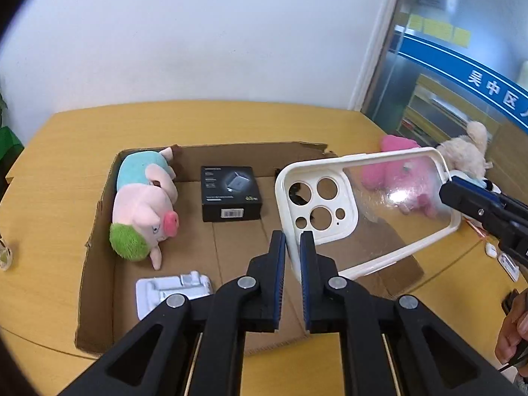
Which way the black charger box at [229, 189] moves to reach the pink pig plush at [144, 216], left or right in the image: left.
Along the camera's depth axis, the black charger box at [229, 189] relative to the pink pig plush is farther.
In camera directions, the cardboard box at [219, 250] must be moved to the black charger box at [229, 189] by 0.3 inches right, 3.7 inches up and 1.9 inches forward.
